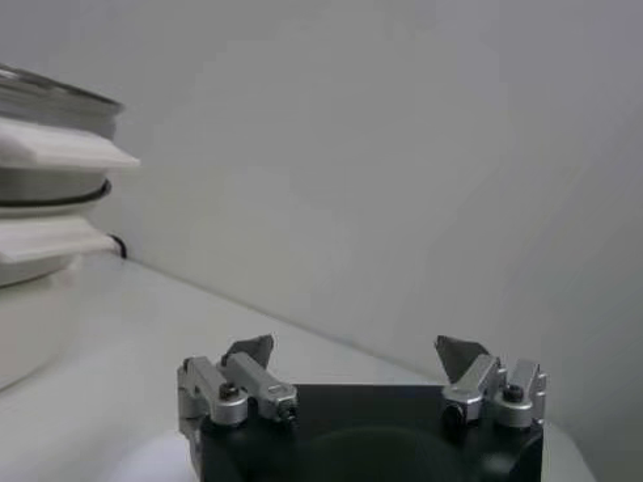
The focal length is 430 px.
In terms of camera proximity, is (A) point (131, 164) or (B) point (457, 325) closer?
(A) point (131, 164)

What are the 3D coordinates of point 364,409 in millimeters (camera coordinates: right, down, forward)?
(16, 60, 152)

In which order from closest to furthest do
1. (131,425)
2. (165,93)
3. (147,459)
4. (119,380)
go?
(147,459) → (131,425) → (119,380) → (165,93)

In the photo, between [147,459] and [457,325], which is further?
[457,325]

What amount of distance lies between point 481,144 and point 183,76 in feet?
1.29

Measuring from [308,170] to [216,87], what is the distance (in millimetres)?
166

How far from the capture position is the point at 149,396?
1.185ft

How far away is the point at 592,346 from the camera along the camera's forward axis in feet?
1.63

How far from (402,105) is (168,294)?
0.38 metres

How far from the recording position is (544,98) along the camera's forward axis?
0.47 meters

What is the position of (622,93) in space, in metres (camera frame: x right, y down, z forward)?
(0.326, -0.159, 0.450)

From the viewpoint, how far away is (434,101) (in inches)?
19.70

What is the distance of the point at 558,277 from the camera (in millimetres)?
495

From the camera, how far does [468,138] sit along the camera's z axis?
0.50 meters

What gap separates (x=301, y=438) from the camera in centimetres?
13.6

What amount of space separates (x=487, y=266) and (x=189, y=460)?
0.39 metres

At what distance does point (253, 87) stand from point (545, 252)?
1.359 ft

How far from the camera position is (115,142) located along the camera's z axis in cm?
61.5

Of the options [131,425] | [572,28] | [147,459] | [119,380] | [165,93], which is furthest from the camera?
[165,93]

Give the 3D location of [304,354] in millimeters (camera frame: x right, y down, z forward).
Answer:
(-20, 134, 510)

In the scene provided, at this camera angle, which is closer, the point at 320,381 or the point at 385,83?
the point at 320,381

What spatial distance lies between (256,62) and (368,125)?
168 millimetres

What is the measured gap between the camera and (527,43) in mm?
467
